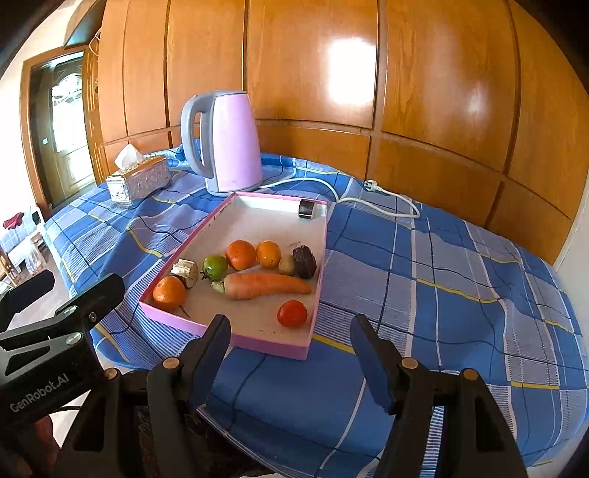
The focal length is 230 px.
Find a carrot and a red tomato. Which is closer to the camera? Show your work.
Carrot: at (266, 285), depth ≈ 25.1 cm
Red tomato: at (292, 314), depth ≈ 22.2 cm
Compare the depths: 22.2 < 25.1
Answer: red tomato
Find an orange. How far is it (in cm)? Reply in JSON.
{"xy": [169, 292], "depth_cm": 21.9}
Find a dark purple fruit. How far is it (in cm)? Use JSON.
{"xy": [305, 261], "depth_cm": 26.9}
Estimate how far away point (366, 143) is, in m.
0.51
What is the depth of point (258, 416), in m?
0.16
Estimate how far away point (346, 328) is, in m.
0.23
